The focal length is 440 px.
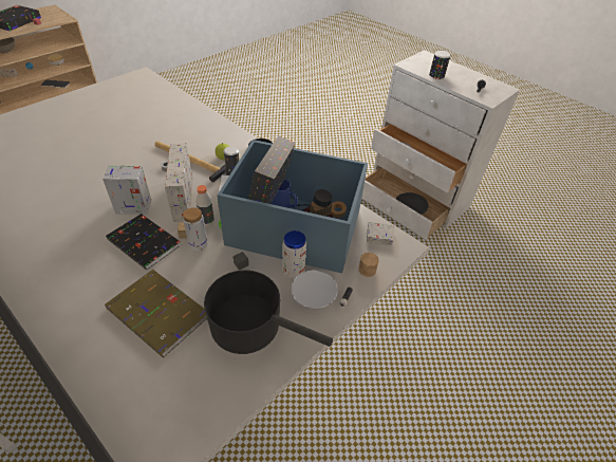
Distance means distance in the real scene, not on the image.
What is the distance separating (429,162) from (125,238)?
1440 mm

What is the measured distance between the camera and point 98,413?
1049 mm

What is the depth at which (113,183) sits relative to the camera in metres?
1.424

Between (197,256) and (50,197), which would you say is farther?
(50,197)

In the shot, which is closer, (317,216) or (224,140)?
(317,216)

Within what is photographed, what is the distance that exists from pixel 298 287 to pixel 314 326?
0.138m

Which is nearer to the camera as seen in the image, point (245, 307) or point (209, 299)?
point (209, 299)

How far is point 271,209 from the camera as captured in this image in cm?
126.9

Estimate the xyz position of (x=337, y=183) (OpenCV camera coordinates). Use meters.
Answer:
(0.102, -0.165, 1.510)

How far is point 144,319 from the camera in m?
1.211

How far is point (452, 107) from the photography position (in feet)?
6.603

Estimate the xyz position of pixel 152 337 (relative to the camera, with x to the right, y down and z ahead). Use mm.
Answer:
(-416, 286, 1174)

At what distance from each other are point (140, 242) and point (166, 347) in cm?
40.7

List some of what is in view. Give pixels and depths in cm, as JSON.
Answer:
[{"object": "jar", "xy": [194, 228], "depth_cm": 134.0}, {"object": "box", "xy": [127, 189], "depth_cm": 144.5}, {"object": "book", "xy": [144, 241], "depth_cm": 141.5}]

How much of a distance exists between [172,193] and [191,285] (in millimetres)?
314

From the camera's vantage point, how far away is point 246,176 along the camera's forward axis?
4.860 ft

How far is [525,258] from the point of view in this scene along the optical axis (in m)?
2.297

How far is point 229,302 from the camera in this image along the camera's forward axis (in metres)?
1.281
